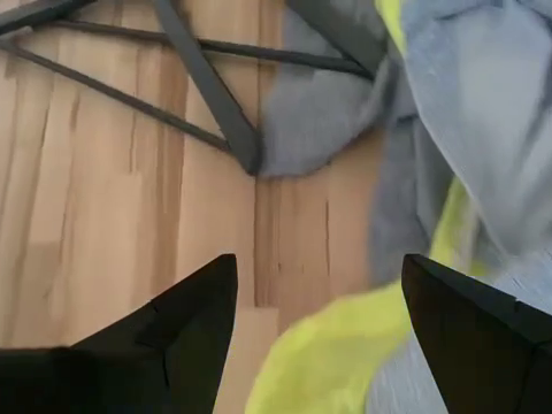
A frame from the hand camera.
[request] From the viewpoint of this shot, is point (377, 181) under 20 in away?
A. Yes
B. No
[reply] A. Yes
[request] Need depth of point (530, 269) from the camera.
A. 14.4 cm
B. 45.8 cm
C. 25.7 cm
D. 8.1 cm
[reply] A. 14.4 cm
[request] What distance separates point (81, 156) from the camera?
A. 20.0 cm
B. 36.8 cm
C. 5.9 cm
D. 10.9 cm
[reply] B. 36.8 cm
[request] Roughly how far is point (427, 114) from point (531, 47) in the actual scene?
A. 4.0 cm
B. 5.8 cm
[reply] B. 5.8 cm
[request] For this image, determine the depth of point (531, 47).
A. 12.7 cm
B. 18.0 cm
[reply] B. 18.0 cm
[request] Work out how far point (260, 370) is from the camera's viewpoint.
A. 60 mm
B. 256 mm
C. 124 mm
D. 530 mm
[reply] B. 256 mm
